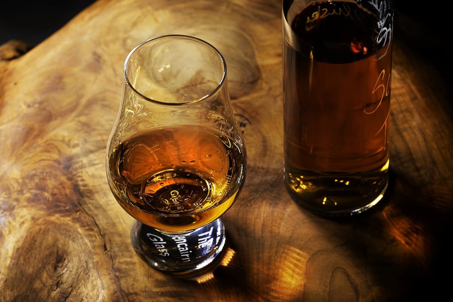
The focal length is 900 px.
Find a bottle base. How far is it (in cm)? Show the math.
Location: (336, 192)
Edges: (287, 190), (384, 192)
Apparent size = √((384 - 287)² + (192 - 190)²) = 97 px
True size ≈ 5.0 cm
Distance from the camera = focal length × true size / apparent size = 900 × 5.0 / 97 = 46.4 cm
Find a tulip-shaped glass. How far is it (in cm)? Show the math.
Location: (176, 152)
Edges: (172, 35), (180, 274)
Apparent size = √((180 - 172)² + (274 - 35)²) = 239 px
True size ≈ 11.7 cm
Distance from the camera = focal length × true size / apparent size = 900 × 11.7 / 239 = 44.1 cm
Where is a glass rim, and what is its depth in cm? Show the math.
Location: (177, 37)
Edges: (123, 67), (225, 69)
Apparent size = √((225 - 123)² + (69 - 67)²) = 102 px
True size ≈ 4.7 cm
Distance from the camera = focal length × true size / apparent size = 900 × 4.7 / 102 = 41.5 cm
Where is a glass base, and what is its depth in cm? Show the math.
Location: (180, 249)
Edges: (133, 247), (224, 249)
Apparent size = √((224 - 133)² + (249 - 247)²) = 91 px
True size ≈ 4.6 cm
Distance from the camera = focal length × true size / apparent size = 900 × 4.6 / 91 = 45.5 cm
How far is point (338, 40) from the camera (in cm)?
41.7
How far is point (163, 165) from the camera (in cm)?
44.5
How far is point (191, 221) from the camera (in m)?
0.415
